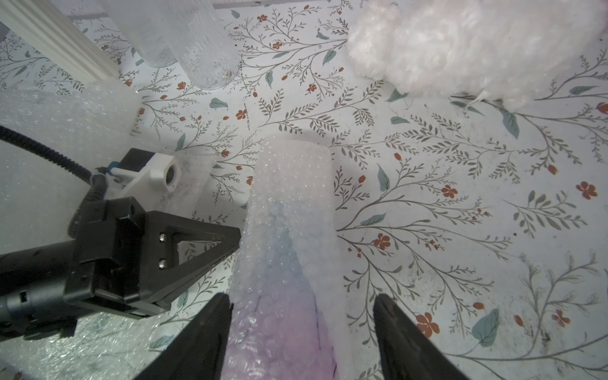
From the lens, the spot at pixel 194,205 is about 10.5 inches away.
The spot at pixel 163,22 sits 10.2 inches from the camera.
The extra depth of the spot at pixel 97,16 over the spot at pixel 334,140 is 7.4 inches.
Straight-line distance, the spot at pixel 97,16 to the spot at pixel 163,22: 14.9 inches.
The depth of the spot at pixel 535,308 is 7.4 inches.
